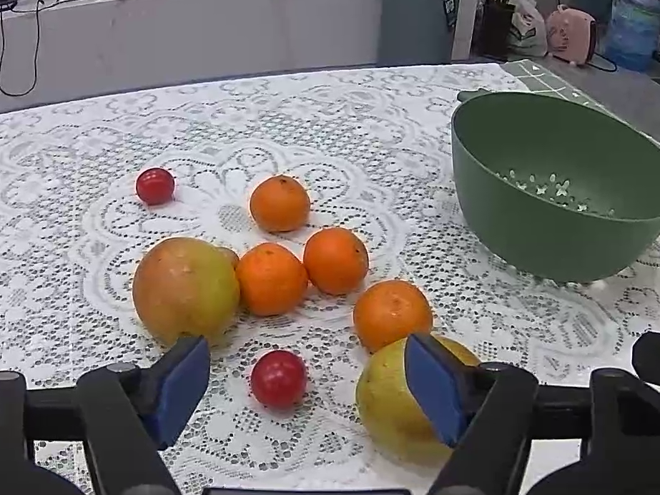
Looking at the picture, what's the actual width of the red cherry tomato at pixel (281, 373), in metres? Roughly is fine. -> 0.03 m.
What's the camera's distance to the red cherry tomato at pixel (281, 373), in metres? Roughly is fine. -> 0.28 m.
